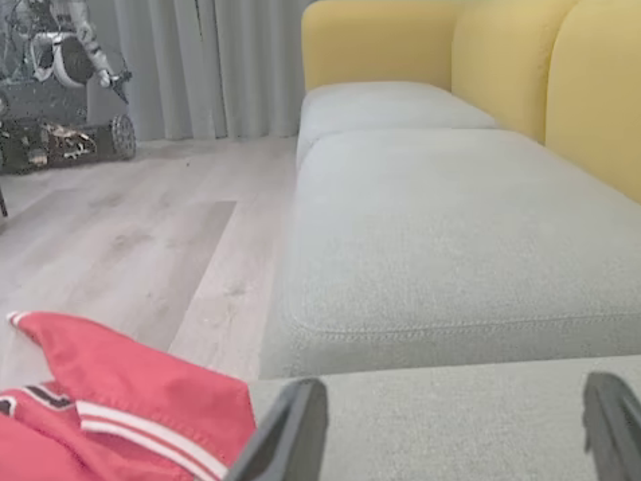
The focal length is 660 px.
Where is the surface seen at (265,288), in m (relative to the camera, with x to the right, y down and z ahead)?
(-0.129, 0.120, 1.667)

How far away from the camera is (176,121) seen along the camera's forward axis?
12.470 feet

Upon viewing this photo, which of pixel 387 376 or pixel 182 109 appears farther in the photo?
pixel 182 109

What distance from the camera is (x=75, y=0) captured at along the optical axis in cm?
328.4

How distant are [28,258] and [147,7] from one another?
6.677 feet

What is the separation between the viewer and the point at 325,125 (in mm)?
1836

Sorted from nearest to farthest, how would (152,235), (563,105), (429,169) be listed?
(429,169) < (563,105) < (152,235)

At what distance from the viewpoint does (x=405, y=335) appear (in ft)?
2.08

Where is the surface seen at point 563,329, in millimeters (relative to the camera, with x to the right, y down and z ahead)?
(242, 87, 626)

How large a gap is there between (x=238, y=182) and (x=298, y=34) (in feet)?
4.07

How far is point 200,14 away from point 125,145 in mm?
830

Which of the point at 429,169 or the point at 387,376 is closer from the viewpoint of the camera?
the point at 387,376

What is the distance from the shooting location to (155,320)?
1524mm

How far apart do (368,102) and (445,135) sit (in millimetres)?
684

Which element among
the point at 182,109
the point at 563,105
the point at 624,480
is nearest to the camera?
the point at 624,480

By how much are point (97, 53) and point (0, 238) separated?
54.65 inches

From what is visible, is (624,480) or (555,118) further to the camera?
(555,118)

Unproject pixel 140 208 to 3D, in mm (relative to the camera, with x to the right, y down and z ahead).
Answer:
(-607, -99, 2475)

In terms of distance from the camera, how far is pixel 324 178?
1178 mm

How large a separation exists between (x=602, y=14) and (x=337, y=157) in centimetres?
60.2

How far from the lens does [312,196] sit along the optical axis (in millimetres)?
1096

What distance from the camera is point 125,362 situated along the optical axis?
0.32 meters

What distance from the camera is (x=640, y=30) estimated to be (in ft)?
3.62
